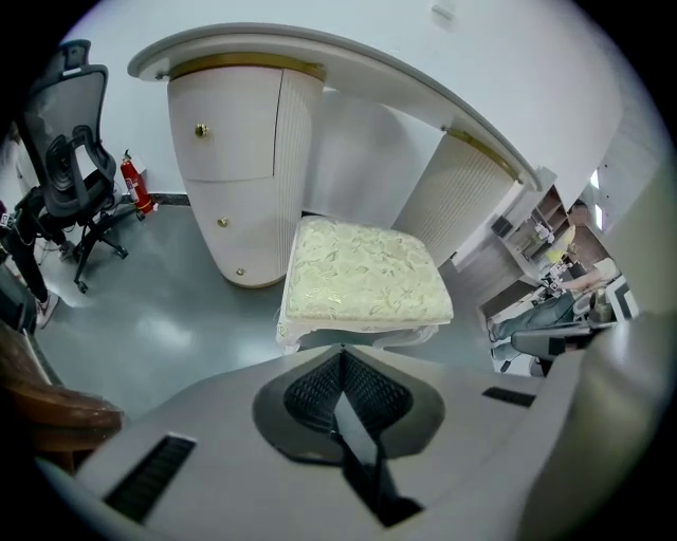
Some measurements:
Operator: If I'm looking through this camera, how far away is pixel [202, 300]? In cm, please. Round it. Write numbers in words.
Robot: fifty-five centimetres
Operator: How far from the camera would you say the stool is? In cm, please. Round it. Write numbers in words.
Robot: thirty centimetres
